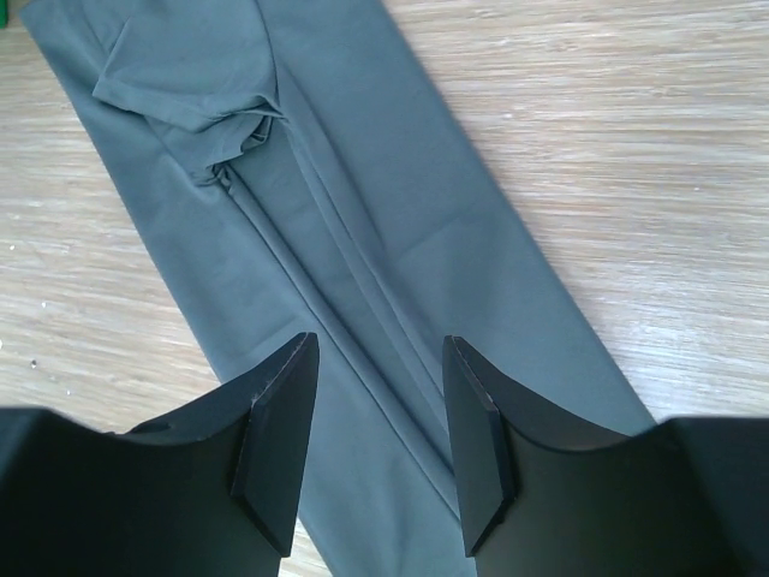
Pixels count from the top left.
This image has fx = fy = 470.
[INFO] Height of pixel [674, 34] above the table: 0.0 inches
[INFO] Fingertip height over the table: 5.4 inches
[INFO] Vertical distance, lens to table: 10.9 inches
